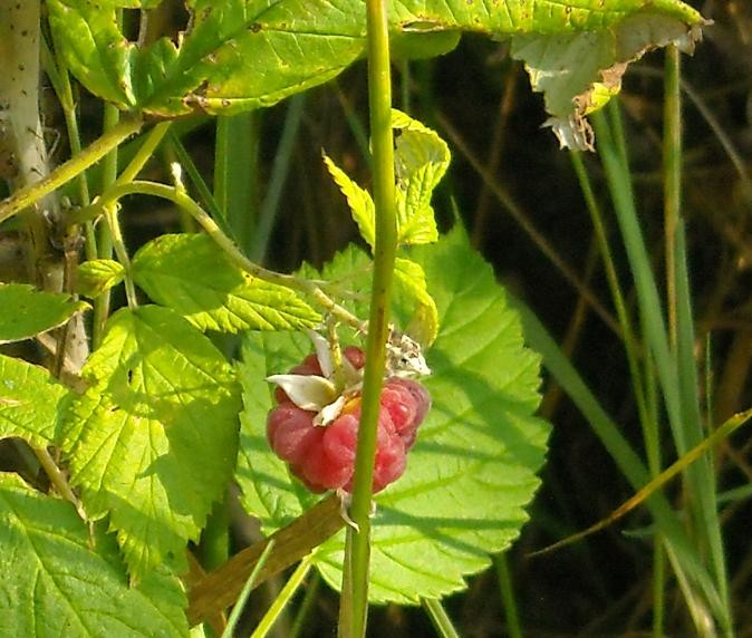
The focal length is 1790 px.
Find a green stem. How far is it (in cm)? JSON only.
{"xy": [672, 174], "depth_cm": 24.4}
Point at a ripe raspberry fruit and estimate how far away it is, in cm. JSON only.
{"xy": [341, 425], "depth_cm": 17.4}
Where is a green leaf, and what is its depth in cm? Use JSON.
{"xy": [446, 452], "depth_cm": 24.1}
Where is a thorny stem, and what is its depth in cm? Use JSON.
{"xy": [218, 238], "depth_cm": 18.0}
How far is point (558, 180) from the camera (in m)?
0.324
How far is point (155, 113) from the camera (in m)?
0.174
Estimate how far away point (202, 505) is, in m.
0.181
